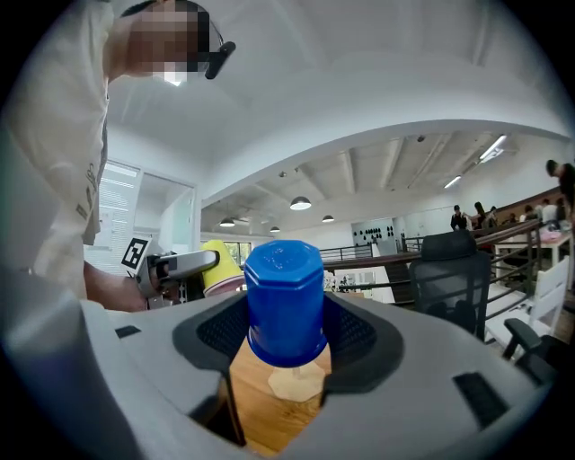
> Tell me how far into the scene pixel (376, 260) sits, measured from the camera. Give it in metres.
Estimated at 1.009 m.
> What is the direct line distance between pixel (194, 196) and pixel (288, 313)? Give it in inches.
My estimate is 105.0 in.
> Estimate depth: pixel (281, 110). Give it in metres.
1.619 m.
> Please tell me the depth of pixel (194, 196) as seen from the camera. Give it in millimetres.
The camera is 2072 mm from pixel (194, 196).
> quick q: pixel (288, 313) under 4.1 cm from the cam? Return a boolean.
false
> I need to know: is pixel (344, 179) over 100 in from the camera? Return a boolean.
true
